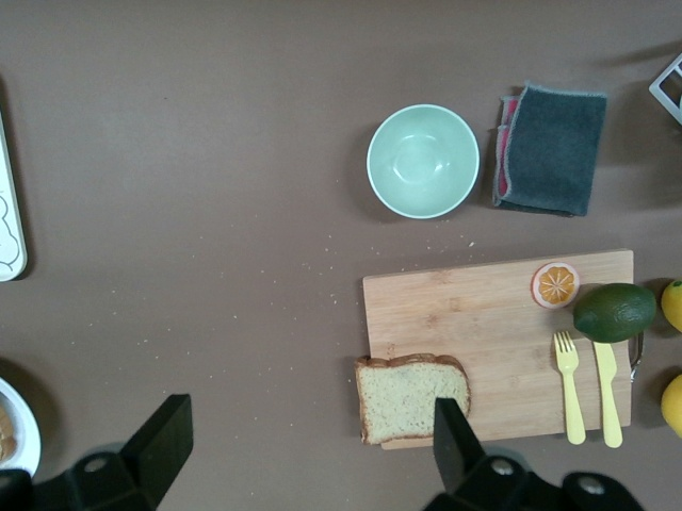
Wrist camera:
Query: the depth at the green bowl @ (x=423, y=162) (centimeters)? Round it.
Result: 48
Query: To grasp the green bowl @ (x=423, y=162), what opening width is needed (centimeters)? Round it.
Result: 12
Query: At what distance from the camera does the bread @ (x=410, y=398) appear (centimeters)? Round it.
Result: 52
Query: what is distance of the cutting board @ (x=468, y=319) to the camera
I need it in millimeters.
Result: 515
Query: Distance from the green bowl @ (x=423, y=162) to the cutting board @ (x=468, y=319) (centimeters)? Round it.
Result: 20
